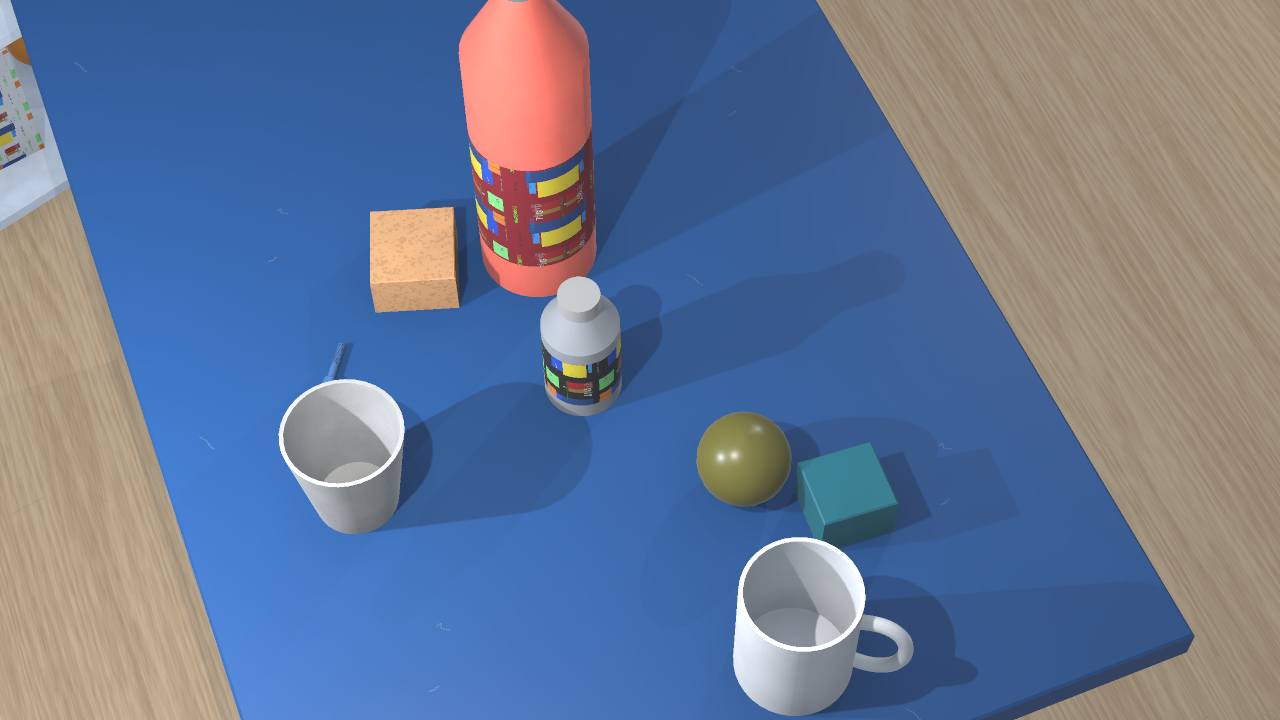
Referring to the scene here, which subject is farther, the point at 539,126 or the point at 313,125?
the point at 313,125

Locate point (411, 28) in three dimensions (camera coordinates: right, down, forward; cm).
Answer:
(-18.9, -27.4, 174.8)

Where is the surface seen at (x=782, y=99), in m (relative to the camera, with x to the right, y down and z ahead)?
(0.115, -0.210, 1.705)

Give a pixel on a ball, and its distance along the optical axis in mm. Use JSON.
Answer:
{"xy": [744, 459], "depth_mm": 1453}

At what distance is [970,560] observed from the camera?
148.0cm

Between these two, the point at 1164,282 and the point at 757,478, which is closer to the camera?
the point at 757,478

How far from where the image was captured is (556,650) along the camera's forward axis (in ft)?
4.738

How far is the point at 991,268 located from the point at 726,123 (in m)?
0.919

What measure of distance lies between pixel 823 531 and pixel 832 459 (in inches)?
2.08

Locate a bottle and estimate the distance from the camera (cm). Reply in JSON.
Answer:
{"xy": [581, 349], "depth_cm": 147.5}

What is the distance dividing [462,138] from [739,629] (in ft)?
1.683

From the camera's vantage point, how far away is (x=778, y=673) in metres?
1.366

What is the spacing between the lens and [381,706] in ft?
4.667

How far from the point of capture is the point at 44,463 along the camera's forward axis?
7.866 feet

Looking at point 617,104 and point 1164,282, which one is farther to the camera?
point 1164,282

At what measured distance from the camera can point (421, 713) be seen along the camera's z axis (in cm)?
142.0

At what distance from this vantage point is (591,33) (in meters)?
1.744

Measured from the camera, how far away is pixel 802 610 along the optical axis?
145.5cm

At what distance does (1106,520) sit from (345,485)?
53.4 cm
